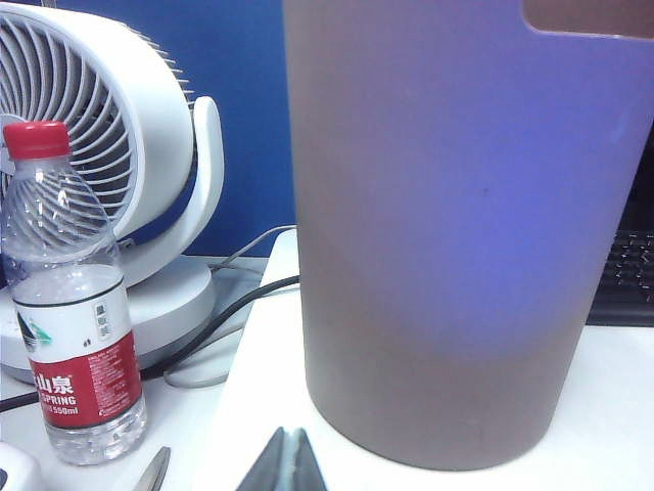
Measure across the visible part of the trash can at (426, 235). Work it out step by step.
Real size ≈ 15.4 cm
Opposite edges: (298, 235), (614, 235)
Size in the image = 614 − 298 = 316 px
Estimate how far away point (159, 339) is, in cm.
40.9
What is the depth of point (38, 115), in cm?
34.4
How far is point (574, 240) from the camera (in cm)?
20.2
